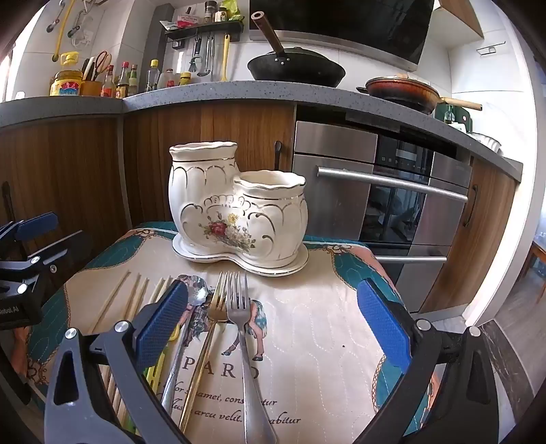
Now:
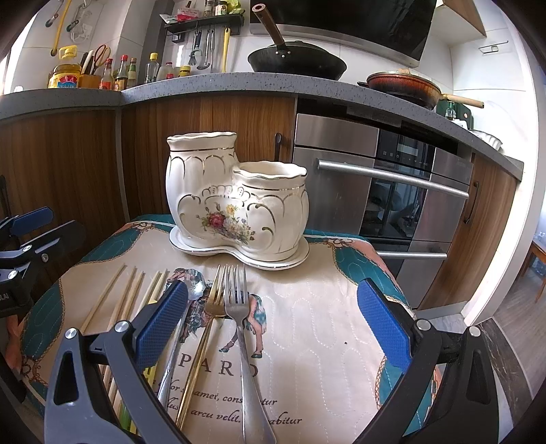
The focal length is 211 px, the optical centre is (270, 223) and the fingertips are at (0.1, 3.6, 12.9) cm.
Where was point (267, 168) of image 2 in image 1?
[266, 177]
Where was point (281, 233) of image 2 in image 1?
[281, 241]
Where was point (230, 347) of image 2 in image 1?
[232, 350]
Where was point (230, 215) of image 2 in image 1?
[232, 223]
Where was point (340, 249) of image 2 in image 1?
[339, 255]
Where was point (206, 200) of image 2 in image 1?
[208, 209]
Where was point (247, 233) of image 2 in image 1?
[248, 241]
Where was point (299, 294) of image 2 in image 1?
[298, 299]
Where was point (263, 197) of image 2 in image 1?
[263, 206]
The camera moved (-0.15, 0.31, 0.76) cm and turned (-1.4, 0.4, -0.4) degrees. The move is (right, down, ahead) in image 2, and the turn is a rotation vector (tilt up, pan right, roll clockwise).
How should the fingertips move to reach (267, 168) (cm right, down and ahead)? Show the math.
In image 1: (266, 177)
Lens distortion: small
Without the rotation = (266, 177) rotated by (1.4, -0.4, 0.4) degrees = (265, 172)
Shift in y = 172 - 168 = 4 px, too small to triangulate
Depth by eye ≈ 25.3 cm
Right of the camera ≈ -0.4 cm
Down from the camera ≈ -6.9 cm
Offset = (right, down, depth) - fingertips = (-0.4, -6.9, 25.3) - (0.1, 3.6, 12.9) = (-0.5, -10.5, 12.4) cm
Between the fingers? no
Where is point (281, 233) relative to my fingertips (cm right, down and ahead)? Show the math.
In image 1: (281, 241)
Lens distortion: small
Without the rotation = (281, 241) rotated by (1.4, -0.4, 0.4) degrees = (279, 236)
Shift in y = 236 - 233 = 3 px, too small to triangulate
Depth by eye ≈ 21.3 cm
Right of the camera = (x - centre x) × depth / focal length = (281 - 270) × 21.3 / 211 = 1.1 cm
Down from the camera = (y - centre y) × depth / focal length = (233 - 223) × 21.3 / 211 = 1.0 cm
Offset = (right, down, depth) - fingertips = (1.1, 1.0, 21.3) - (0.1, 3.6, 12.9) = (1.0, -2.6, 8.4) cm
Between the fingers? no
